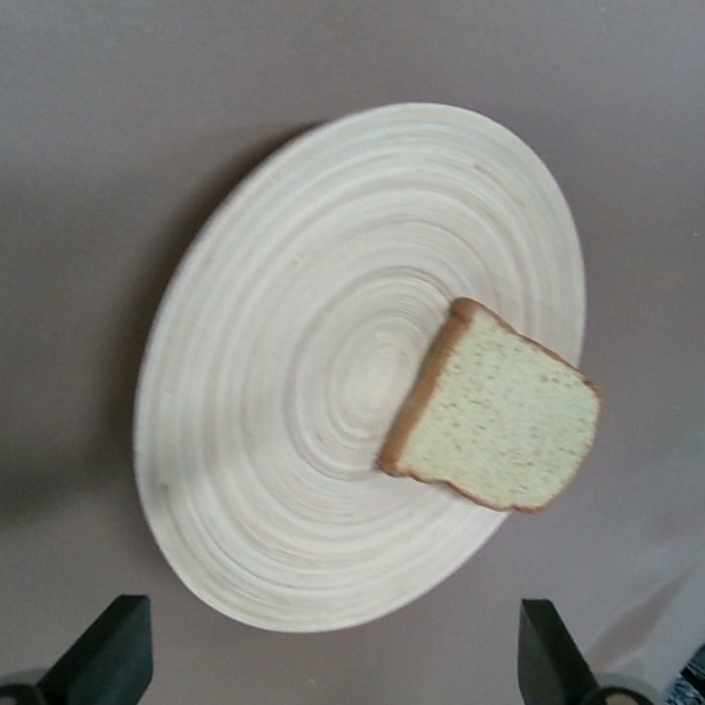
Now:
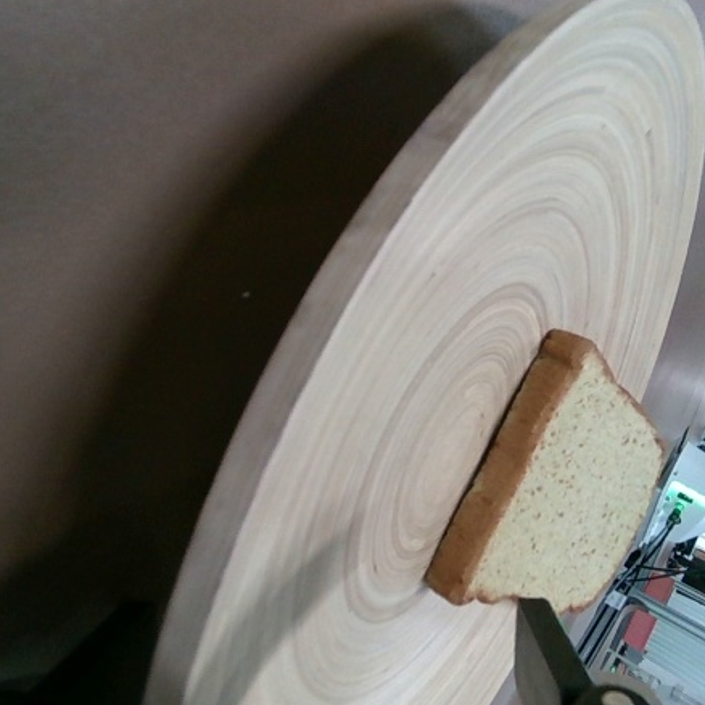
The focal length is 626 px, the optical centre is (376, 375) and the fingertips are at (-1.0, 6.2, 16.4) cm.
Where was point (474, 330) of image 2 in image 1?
[365, 294]
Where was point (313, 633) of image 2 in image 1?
[267, 457]
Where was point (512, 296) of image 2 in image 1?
[398, 274]
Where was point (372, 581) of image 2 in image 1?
[319, 446]
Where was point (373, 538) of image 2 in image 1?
[310, 416]
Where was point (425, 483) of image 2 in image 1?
[355, 391]
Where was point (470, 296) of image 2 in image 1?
[348, 274]
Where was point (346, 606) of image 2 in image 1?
[298, 454]
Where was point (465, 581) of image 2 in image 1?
[395, 460]
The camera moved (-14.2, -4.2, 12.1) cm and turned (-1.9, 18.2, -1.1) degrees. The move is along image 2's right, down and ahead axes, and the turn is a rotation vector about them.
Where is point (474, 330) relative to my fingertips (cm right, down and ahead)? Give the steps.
In image 1: (365, 294)
Lens distortion: small
Corrected for the turn = (365, 294) rotated by (1.9, -18.2, 1.1) degrees = (159, 265)
Shift in x = 159 - 474 = -315 px
Pixels from centre = 159 - 376 = -217 px
Depth = (focal length * move right - pixels from centre * move ahead) / shift = (626 * (-14.2) - (-217) * 12.1) / (-315) = (-8889.2 - (-2625.7)) / (-315) = -6263.5 / (-315) = 19.9 cm
Right of the camera = (x - centre x) * depth / focal length = (474 - 376) * 19.9 / 626 = 3.1 cm
Down from the camera = (y - centre y) * depth / focal length = (330 - 375) * 19.9 / 626 = -1.4 cm
From the fingertips = (right, down, depth) - fingertips = (3.1, -1.4, 19.9) - (-1.0, 6.2, 16.4) = (4.1, -7.6, 3.5) cm
Would closing now pinch that exact spot? no
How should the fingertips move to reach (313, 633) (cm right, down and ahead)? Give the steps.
In image 1: (267, 457)
Lens distortion: small
Corrected for the turn = (267, 457) rotated by (1.9, -18.2, 1.1) degrees = (41, 440)
Shift in x = 41 - 313 = -272 px
Pixels from centre = 41 - 376 = -335 px
Depth = (focal length * move right - pixels from centre * move ahead) / shift = (626 * (-14.2) - (-335) * 12.1) / (-272) = (-8889.2 - (-4053.5)) / (-272) = -4835.7 / (-272) = 17.8 cm
Right of the camera = (x - centre x) * depth / focal length = (313 - 376) * 17.8 / 626 = -1.8 cm
Down from the camera = (y - centre y) * depth / focal length = (633 - 375) * 17.8 / 626 = 7.3 cm
From the fingertips = (right, down, depth) - fingertips = (-1.8, 7.3, 17.8) - (-1.0, 6.2, 16.4) = (-0.8, 1.1, 1.4) cm
Would closing now pinch that exact spot? maybe
